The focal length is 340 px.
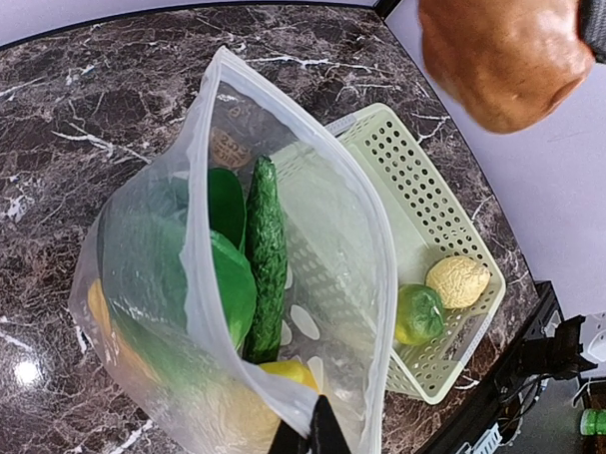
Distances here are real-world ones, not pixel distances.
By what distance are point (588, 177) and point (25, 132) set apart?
0.86m

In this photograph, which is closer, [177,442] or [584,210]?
[177,442]

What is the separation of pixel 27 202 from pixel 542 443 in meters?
0.88

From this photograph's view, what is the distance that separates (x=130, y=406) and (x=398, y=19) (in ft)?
2.75

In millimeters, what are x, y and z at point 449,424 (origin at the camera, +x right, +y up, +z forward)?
(203, -272, 389)

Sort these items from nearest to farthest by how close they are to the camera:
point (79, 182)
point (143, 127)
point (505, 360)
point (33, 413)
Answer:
point (33, 413) → point (79, 182) → point (143, 127) → point (505, 360)

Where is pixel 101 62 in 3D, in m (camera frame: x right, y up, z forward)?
(-0.254, 0.208, 0.346)

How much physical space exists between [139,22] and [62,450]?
0.53 metres

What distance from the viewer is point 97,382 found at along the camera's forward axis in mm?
252

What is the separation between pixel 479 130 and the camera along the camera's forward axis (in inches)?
24.90

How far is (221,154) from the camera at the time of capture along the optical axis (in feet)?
0.57

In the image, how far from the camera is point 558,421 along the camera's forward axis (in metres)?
0.49

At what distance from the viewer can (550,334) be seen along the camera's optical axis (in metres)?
0.55

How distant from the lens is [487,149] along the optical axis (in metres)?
0.63

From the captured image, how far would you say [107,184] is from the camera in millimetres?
313

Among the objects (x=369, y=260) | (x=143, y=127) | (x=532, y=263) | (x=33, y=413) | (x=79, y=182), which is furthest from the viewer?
(x=532, y=263)

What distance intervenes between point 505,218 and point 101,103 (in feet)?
2.26

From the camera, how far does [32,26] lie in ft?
1.03

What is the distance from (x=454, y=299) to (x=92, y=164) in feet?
1.46

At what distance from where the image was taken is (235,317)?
5.93 inches

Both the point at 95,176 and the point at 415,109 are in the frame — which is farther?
the point at 415,109

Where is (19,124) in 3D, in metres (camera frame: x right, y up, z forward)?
(-0.320, 0.116, 0.282)

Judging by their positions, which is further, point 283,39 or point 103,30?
point 283,39
